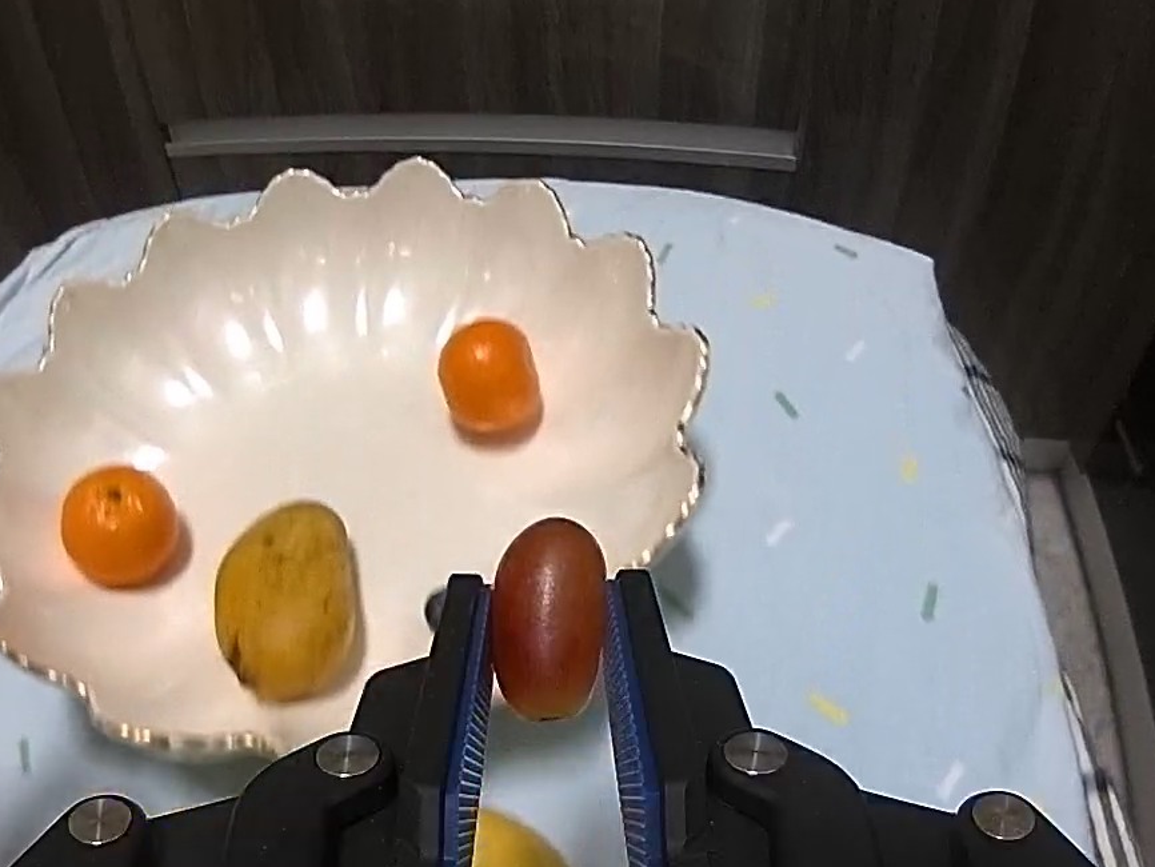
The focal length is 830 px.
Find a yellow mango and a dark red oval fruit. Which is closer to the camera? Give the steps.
Yellow mango: at (282, 618), depth: about 24.3 cm
Dark red oval fruit: at (548, 618), depth: about 11.3 cm
Compare the depths: 11.3 < 24.3
Answer: dark red oval fruit
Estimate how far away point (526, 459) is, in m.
0.33
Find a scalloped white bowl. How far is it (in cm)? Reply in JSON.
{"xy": [322, 264], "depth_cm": 38.3}
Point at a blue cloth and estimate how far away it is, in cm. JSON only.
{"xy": [842, 424], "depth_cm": 34.1}
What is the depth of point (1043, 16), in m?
0.52
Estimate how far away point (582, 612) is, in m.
0.12
